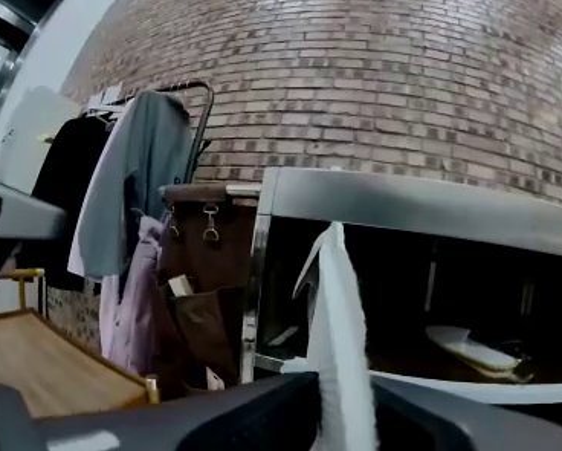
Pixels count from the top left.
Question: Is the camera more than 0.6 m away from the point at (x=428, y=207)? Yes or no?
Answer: No

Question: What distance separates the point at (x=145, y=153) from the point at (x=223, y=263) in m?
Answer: 0.478

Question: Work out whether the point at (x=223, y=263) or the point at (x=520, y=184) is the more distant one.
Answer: point at (x=520, y=184)

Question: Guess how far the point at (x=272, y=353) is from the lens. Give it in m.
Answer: 0.358

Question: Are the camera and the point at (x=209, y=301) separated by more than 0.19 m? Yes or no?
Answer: Yes

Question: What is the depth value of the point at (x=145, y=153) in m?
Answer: 0.662

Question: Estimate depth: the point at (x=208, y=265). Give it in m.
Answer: 0.430

